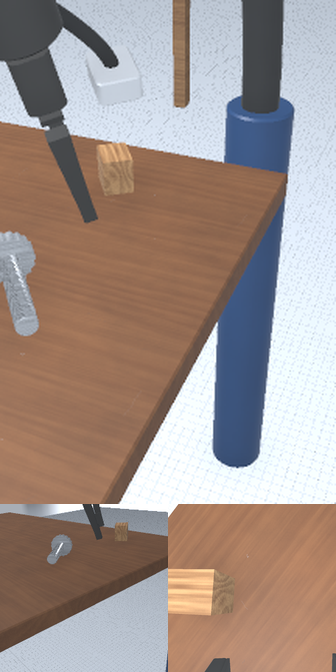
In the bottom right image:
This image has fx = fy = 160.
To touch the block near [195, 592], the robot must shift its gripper 61 millimeters left, 46 millimeters up and 19 millimeters forward.
